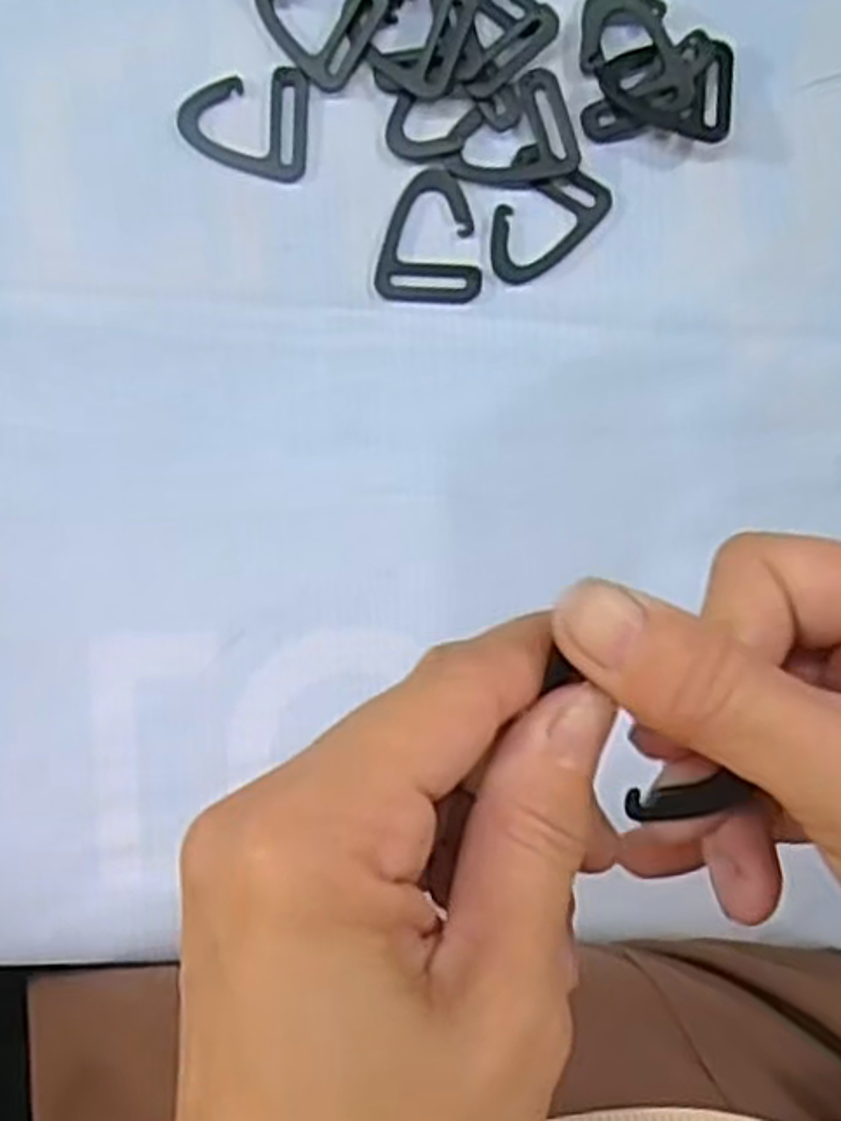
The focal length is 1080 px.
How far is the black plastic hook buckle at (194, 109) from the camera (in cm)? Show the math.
Edges: (176, 125), (308, 125)
Actual size ≈ 4.5 cm
Size in the image = 308 - 176 = 132 px
Depth = focal length × actual size / size in the image = 1080 × 4.5 / 132 = 36.8 cm
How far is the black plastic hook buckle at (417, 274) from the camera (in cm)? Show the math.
Edges: (428, 168), (428, 304)
Actual size ≈ 4.7 cm
Size in the image = 304 - 168 = 136 px
Depth = focal length × actual size / size in the image = 1080 × 4.7 / 136 = 37.3 cm
